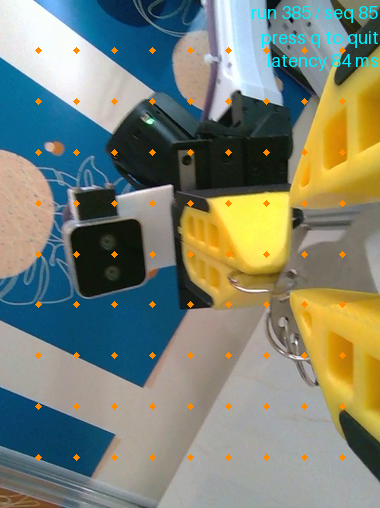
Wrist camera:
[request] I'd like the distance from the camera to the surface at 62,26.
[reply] ~58.5 centimeters
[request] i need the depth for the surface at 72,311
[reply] ~61.6 centimeters
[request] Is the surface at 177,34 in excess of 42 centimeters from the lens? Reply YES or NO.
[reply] YES
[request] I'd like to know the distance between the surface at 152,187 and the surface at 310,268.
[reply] ~44.4 centimeters
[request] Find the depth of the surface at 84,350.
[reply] ~62.6 centimeters
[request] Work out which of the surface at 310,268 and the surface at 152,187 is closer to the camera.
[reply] The surface at 152,187
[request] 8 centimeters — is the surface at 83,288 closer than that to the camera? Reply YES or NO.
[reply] NO
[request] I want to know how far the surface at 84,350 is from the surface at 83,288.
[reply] ~50.7 centimeters
